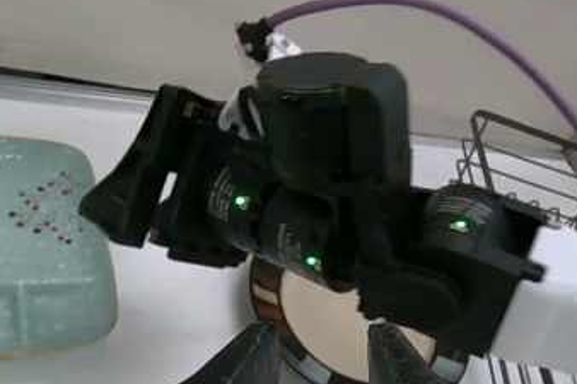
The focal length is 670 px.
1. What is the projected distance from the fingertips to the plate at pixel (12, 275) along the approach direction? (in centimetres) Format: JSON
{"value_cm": 22.6}
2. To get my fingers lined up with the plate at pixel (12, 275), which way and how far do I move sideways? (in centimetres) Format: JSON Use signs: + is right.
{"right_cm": -24.5}
